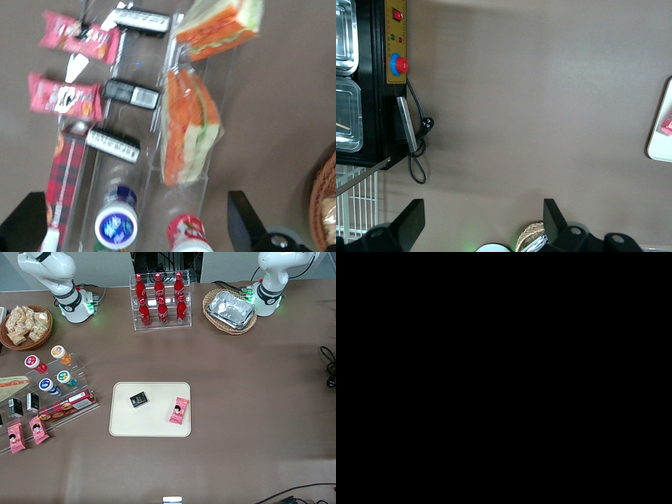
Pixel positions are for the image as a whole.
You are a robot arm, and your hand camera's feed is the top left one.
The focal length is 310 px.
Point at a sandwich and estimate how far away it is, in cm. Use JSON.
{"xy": [224, 3], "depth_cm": 29.8}
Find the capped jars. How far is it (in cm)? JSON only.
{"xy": [116, 223], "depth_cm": 39.6}
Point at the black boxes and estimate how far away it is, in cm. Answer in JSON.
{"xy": [131, 96], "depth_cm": 41.1}
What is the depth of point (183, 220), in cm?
40.4
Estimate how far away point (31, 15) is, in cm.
53.8
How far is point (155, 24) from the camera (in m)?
0.404
